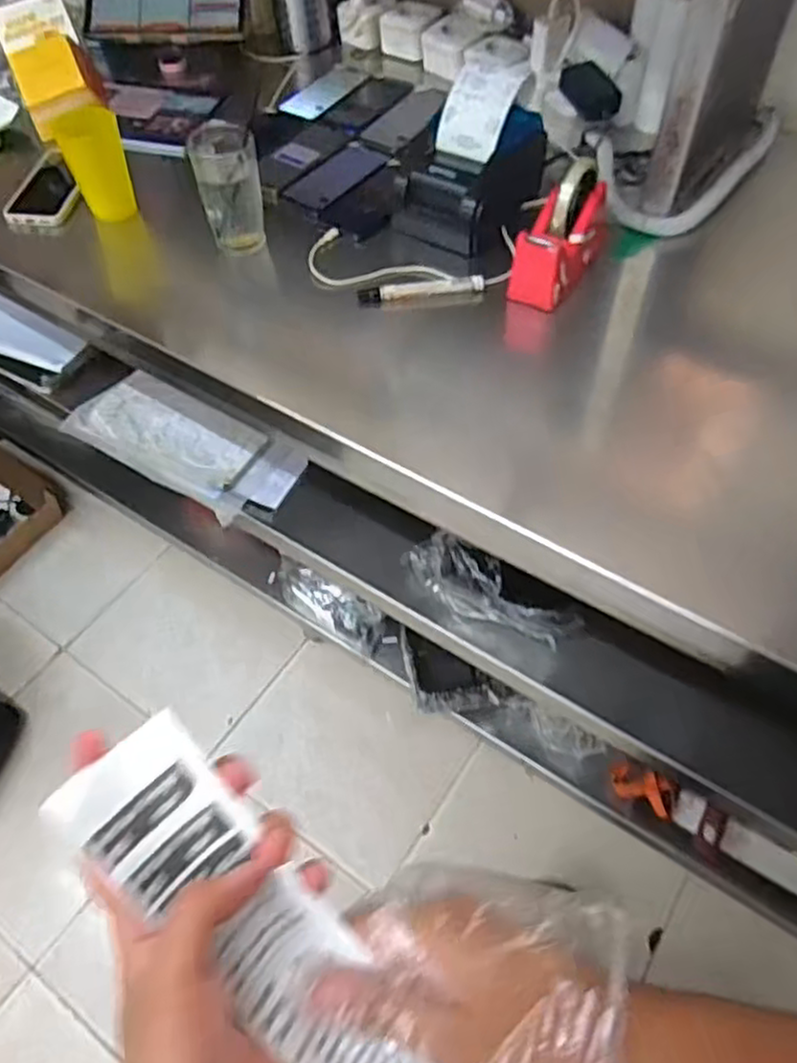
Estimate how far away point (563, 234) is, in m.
0.75
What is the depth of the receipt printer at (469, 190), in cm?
86.9
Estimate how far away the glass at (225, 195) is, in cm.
86.3
